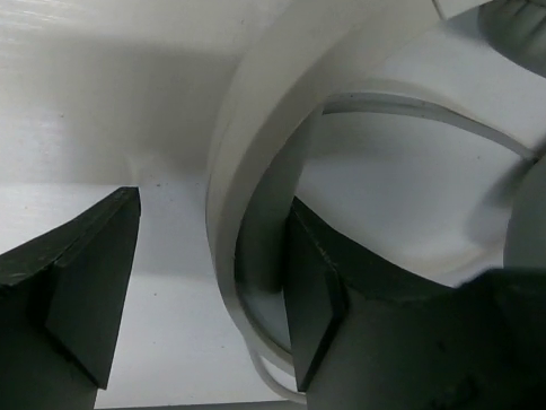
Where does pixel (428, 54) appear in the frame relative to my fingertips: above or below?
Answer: Above.
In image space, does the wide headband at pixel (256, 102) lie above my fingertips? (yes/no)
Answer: Yes.
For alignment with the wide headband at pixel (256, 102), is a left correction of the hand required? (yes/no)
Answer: No.
